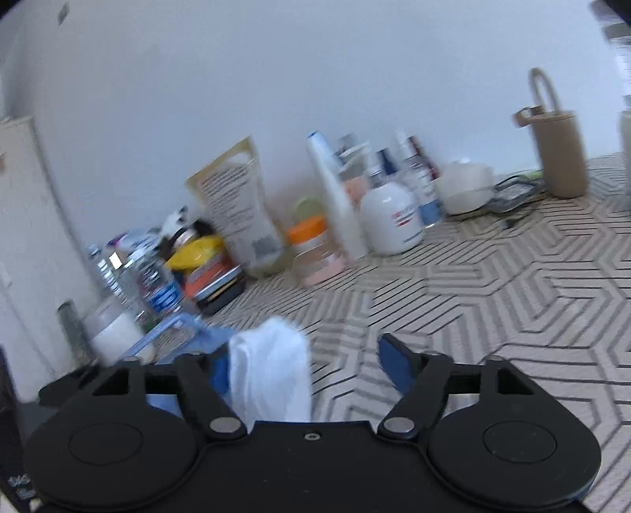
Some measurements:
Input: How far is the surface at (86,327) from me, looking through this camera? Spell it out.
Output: thirty-one centimetres
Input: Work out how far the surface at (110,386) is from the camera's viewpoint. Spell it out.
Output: seven centimetres
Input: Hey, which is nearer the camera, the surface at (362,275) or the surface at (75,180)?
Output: the surface at (362,275)
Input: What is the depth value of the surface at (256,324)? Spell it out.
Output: thirty-four centimetres
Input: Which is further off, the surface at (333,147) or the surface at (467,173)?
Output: the surface at (333,147)
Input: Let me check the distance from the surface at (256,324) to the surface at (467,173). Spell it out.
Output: thirty-one centimetres
